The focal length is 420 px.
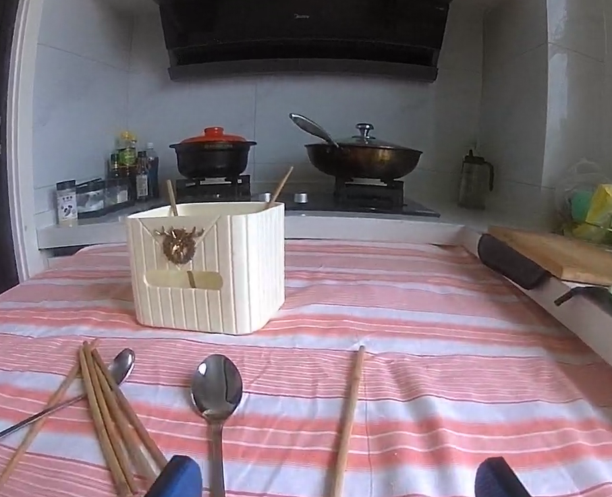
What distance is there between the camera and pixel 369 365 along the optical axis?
0.362m

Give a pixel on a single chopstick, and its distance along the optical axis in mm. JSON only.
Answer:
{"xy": [342, 448], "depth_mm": 245}

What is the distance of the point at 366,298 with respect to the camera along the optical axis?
51.9cm

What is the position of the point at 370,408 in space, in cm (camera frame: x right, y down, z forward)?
(4.9, 12.0, 29.3)

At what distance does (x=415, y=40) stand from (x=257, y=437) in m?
1.297

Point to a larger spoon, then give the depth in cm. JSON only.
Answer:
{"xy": [216, 419], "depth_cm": 27.9}

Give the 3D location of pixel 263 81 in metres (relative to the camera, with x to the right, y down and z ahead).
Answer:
(-0.154, -0.600, 1.383)

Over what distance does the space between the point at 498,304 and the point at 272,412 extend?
38.3 centimetres

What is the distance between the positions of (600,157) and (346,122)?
2.713ft

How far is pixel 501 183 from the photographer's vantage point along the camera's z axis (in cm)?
116.8

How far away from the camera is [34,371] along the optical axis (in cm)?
33.8

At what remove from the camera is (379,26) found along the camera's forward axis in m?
1.176

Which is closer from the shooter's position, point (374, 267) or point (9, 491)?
point (9, 491)

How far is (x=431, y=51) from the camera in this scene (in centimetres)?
122.2

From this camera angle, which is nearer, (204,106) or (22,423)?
(22,423)

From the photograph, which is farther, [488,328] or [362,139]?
[362,139]

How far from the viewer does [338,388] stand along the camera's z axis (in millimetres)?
322

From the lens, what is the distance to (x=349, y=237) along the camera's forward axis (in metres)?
0.883

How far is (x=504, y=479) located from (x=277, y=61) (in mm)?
1387
